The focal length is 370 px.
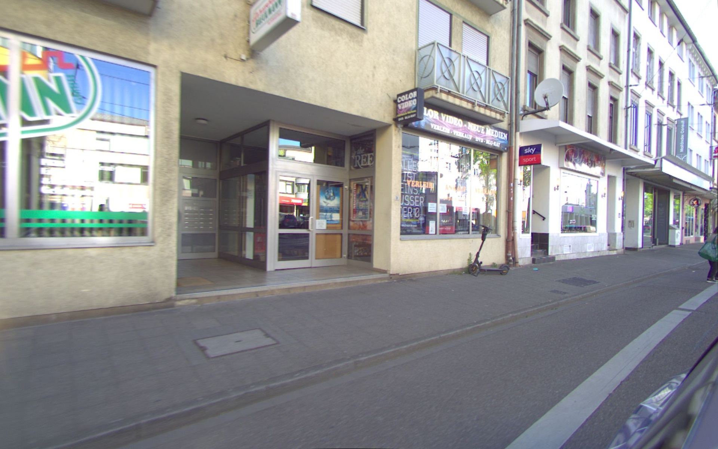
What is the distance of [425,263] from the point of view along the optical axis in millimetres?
8480

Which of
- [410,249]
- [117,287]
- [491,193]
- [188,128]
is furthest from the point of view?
[491,193]

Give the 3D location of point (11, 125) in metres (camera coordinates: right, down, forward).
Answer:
(-3.83, -1.02, 4.15)

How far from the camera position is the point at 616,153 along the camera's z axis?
596 inches

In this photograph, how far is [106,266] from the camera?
15.4 ft

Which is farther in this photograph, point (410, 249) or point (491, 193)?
point (491, 193)

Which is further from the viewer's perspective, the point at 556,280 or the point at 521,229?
the point at 521,229

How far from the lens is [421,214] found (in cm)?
907

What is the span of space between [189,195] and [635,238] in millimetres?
21023

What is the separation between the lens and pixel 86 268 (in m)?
4.54

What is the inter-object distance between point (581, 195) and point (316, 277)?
567 inches

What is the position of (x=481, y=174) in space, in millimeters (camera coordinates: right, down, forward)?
(3788, -1294, 11044)

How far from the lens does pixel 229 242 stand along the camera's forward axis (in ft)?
32.3

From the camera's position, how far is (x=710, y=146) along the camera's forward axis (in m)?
30.0

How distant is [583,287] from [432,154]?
454cm

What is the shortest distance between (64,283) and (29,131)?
68.1 inches

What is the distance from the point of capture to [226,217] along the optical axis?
9.94 metres

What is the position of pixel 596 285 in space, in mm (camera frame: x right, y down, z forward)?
(5722, 1485, 8757)

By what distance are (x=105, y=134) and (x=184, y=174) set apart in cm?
444

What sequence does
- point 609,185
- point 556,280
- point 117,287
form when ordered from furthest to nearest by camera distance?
1. point 609,185
2. point 556,280
3. point 117,287

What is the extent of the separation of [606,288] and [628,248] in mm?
13596

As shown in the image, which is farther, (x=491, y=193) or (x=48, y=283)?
(x=491, y=193)

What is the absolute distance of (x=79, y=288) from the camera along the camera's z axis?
4.51 metres
